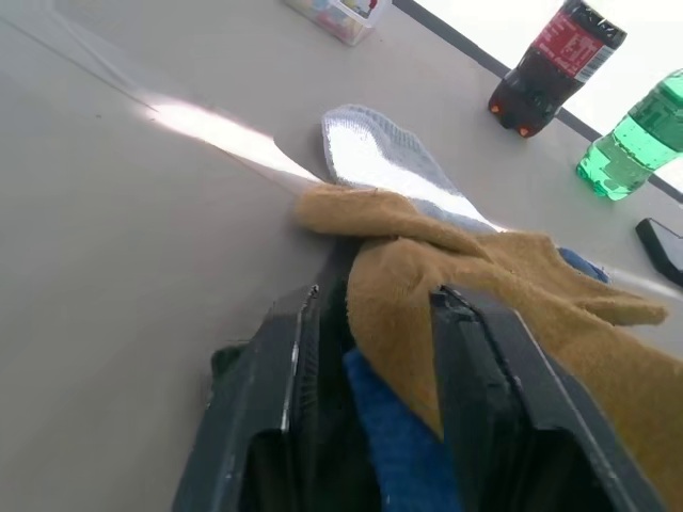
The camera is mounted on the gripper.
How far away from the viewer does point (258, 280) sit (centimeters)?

16.9 cm.

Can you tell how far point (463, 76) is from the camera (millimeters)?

499 mm.

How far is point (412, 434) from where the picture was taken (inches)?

4.3 in.

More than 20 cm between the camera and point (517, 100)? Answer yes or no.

Yes.

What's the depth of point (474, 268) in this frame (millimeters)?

144 mm.

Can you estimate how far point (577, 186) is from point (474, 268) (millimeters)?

374 mm.

